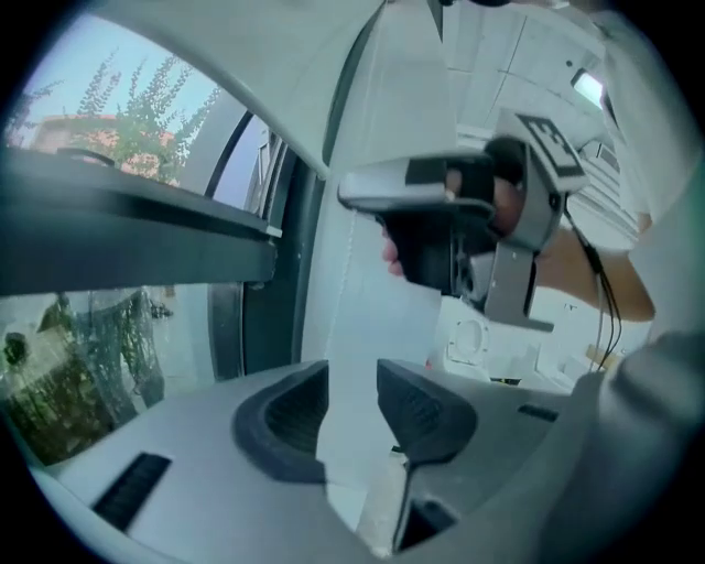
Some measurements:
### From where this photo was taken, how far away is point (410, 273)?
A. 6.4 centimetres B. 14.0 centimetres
B.

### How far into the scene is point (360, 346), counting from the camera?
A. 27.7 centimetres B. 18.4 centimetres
A.

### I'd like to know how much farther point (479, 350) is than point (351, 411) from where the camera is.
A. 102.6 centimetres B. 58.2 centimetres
A.

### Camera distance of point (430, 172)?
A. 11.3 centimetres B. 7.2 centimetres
B.

